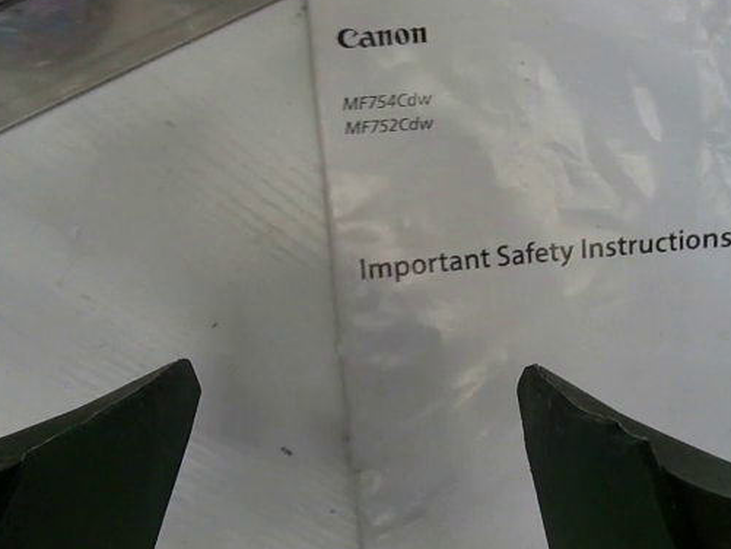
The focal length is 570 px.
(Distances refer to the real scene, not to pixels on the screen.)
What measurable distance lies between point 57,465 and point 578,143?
19.2 centimetres

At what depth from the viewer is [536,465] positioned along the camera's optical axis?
13.5cm

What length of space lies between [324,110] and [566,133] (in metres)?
0.088

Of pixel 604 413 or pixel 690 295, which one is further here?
pixel 690 295

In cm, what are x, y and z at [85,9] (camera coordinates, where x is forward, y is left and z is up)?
(18.0, 8.5, 8.0)

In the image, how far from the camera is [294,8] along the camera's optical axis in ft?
0.652

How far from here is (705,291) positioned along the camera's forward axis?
0.216 meters

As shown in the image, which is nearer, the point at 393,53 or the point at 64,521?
the point at 64,521

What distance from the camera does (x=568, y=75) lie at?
20.9cm

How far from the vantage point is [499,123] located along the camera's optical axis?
20.6 centimetres

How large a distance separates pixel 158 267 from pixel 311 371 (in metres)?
0.063

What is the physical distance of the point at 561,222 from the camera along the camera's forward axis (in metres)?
0.209

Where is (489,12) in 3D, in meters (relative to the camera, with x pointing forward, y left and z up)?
(0.205, -0.044, 0.092)

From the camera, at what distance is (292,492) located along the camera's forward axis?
0.202 m

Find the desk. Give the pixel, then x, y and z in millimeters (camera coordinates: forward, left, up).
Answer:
(132, 248), at (195, 78, 8)

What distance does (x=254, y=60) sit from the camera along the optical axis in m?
0.198

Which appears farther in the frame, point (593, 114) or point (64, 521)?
point (593, 114)

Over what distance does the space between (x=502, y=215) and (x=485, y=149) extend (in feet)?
0.079
